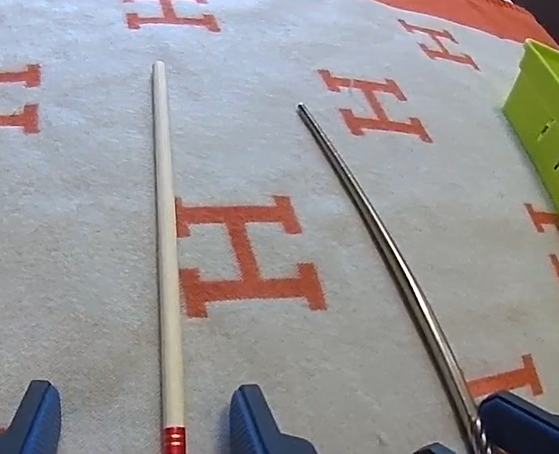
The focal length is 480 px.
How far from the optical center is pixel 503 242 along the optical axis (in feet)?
0.654

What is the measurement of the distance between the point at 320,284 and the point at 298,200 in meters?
0.034

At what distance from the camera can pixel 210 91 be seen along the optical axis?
0.647 ft

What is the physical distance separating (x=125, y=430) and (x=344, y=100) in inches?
6.70

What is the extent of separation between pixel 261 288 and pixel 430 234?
78 mm

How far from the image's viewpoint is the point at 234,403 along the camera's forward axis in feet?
0.385

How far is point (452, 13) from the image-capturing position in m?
0.333

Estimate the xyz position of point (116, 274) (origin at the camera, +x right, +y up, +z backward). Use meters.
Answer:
(-0.049, -0.014, -0.139)

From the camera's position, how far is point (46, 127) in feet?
0.536

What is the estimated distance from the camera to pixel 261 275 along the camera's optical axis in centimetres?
15.3

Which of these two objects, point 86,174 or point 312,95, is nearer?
point 86,174

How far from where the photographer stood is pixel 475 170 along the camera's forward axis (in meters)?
0.222

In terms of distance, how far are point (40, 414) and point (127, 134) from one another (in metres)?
0.111

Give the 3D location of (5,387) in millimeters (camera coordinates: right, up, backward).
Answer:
(-73, -44, -109)

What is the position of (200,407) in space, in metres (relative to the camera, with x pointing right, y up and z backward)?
(-0.020, -0.049, -0.124)

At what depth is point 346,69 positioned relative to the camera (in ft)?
0.774

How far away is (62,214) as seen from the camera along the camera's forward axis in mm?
145

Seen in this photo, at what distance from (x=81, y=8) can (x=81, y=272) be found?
0.156 metres

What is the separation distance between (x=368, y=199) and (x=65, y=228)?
113 mm

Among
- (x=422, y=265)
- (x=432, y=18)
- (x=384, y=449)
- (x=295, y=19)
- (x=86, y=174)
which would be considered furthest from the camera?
(x=432, y=18)

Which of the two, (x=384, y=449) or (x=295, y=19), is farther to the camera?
(x=295, y=19)

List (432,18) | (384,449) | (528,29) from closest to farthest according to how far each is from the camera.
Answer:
(384,449), (432,18), (528,29)

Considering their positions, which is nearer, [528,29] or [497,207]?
[497,207]
